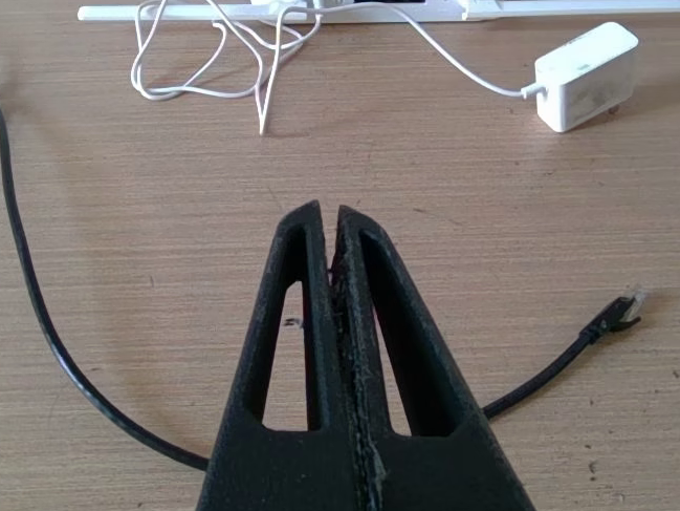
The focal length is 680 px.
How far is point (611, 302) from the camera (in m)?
0.344
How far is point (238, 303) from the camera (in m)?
0.346
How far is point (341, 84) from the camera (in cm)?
46.7
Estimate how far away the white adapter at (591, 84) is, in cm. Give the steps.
True size ≈ 5.3 cm
Opposite edges: (568, 41), (606, 111)
Size in pixels = sqrt((606 - 568)^2 + (111 - 41)^2) = 80 px
Depth = focal length * true size / size in pixels = 680 * 5.3 / 80 = 45.0 cm
